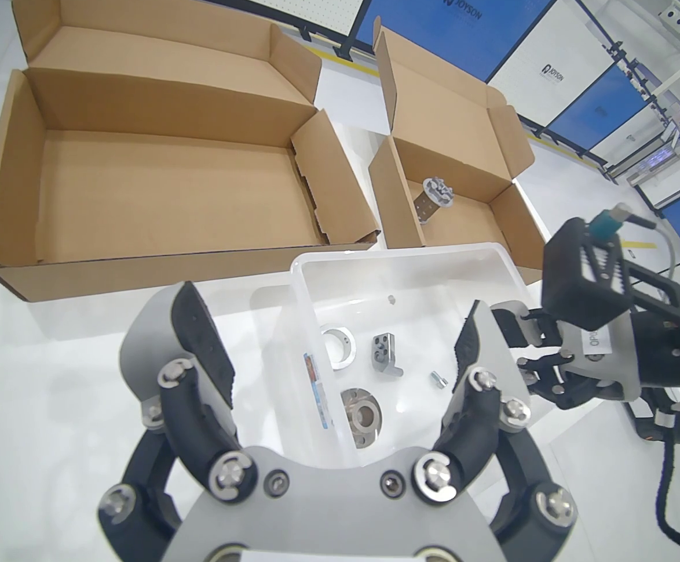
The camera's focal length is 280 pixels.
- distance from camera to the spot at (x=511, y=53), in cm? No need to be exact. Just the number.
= 240
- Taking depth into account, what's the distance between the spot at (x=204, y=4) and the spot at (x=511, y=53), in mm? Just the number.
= 3080
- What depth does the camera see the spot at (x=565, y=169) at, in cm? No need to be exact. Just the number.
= 326
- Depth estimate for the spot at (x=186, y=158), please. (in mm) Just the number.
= 334
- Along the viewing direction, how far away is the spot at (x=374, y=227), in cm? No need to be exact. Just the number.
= 31
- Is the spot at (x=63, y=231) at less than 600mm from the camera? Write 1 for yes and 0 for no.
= 1
